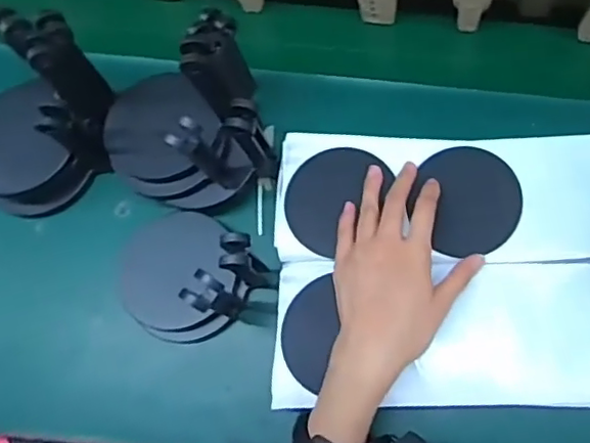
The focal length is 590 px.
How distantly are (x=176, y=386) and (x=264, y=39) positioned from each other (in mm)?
364

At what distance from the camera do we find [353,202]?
1.583 feet

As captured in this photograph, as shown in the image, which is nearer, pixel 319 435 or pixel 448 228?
pixel 319 435

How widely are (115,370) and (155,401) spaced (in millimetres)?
43

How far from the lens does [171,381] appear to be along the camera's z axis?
1.716 ft

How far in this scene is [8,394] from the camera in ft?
1.790

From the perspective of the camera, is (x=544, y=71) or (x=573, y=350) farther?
(x=544, y=71)

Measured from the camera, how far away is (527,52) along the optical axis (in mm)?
594

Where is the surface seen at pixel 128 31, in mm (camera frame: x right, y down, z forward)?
(-220, -262, 852)

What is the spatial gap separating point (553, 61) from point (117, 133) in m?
0.438

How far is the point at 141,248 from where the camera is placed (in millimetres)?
549

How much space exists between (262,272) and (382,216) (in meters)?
0.126

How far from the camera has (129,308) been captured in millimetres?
538

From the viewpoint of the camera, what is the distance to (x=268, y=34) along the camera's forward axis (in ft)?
2.136

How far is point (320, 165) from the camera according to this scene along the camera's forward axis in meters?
0.500

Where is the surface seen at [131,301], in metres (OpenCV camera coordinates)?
(-0.131, 0.065, 0.539)

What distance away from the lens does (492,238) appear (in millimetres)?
453

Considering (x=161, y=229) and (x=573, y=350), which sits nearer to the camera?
(x=573, y=350)

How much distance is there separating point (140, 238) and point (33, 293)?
99 mm

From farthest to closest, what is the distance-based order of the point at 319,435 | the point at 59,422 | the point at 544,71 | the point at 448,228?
1. the point at 544,71
2. the point at 59,422
3. the point at 448,228
4. the point at 319,435

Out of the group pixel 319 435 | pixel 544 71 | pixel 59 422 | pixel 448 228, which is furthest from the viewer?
pixel 544 71

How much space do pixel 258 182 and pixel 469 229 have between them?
20.2cm

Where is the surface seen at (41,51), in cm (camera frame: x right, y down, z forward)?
(-18.5, -12.9, 48.3)
